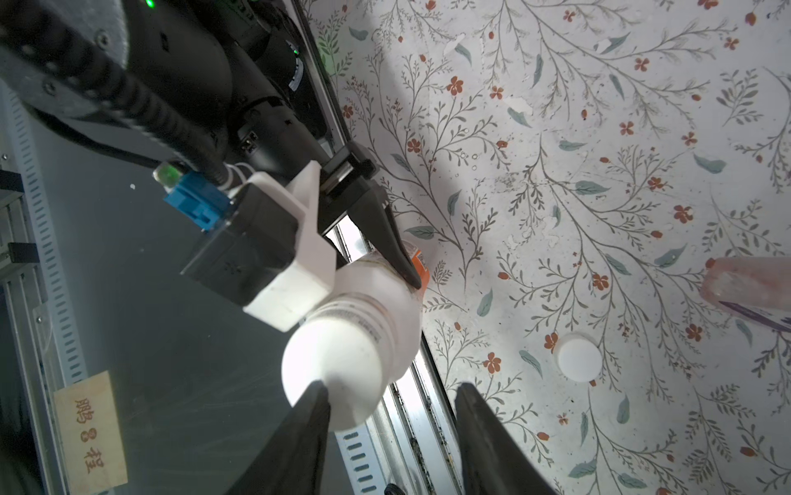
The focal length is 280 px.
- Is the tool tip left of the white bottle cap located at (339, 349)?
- No.
